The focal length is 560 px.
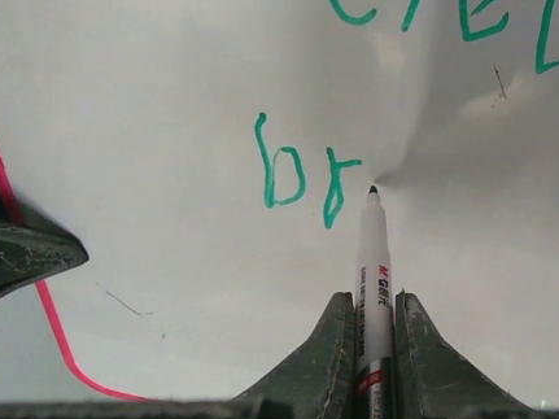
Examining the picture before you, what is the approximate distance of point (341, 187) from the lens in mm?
199

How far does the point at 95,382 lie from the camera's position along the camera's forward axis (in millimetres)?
331

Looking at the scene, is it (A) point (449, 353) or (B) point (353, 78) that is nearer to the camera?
(A) point (449, 353)

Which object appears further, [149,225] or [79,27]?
[149,225]

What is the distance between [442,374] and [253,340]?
0.189 m

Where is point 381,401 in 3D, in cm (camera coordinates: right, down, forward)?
(1.7, 3.1, 8.8)

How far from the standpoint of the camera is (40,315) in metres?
0.370

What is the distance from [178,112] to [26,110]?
0.195ft

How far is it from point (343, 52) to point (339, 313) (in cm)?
8.6

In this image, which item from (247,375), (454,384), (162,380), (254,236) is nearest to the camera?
(454,384)

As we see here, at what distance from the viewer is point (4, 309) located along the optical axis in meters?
0.375

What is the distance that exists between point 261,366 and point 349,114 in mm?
147

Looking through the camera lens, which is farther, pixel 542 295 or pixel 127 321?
pixel 127 321

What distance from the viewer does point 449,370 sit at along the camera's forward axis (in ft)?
0.282

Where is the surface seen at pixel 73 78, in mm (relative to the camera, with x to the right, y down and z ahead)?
(-68, -44, 206)

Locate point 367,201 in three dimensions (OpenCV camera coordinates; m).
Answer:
(0.031, -0.003, 0.195)

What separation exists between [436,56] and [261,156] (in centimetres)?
7.1

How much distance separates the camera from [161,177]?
0.221 meters

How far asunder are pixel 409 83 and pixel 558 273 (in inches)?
3.58

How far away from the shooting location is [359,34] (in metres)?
0.165

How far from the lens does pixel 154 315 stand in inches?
10.88

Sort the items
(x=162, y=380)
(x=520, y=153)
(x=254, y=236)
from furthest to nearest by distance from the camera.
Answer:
(x=162, y=380)
(x=254, y=236)
(x=520, y=153)

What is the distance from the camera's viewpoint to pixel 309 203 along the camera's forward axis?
207 mm
